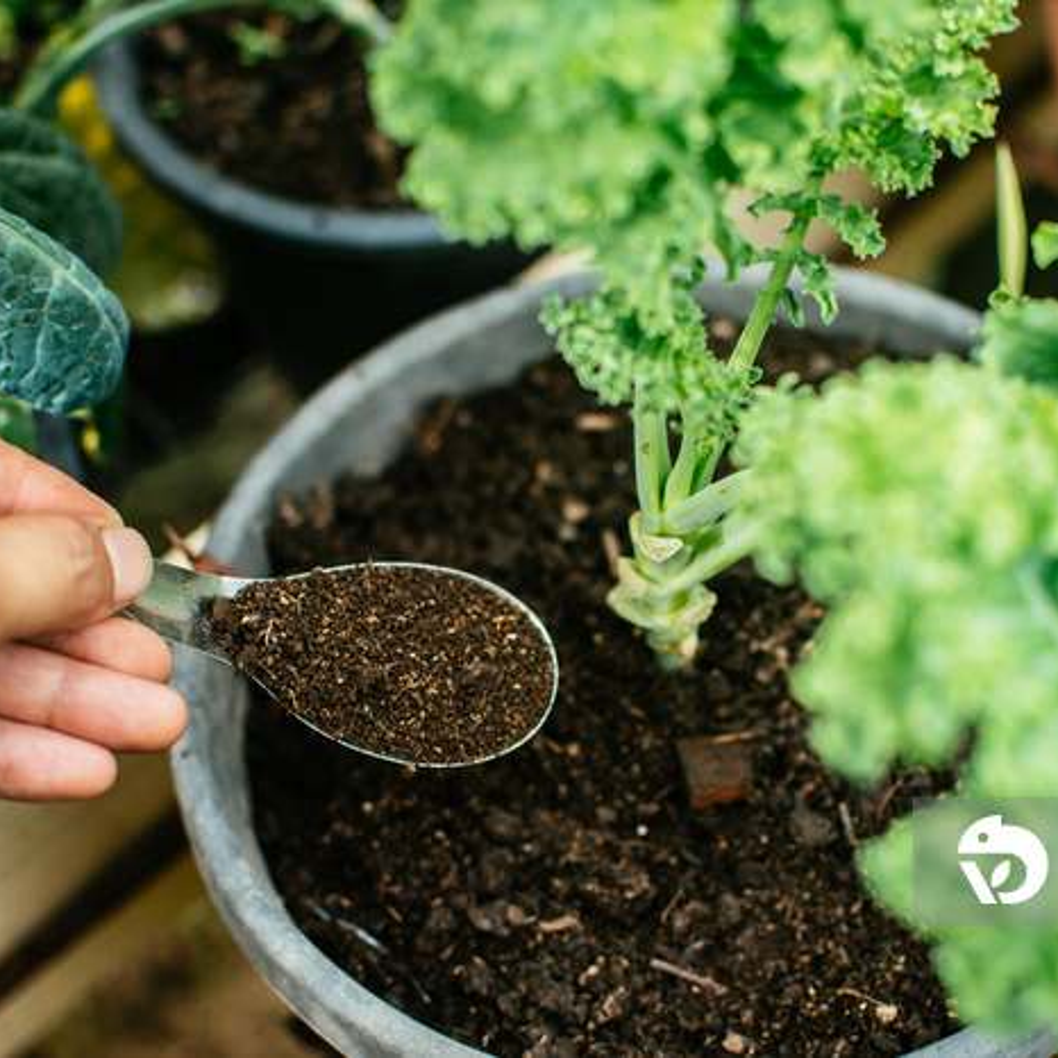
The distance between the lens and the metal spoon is 34 centimeters.
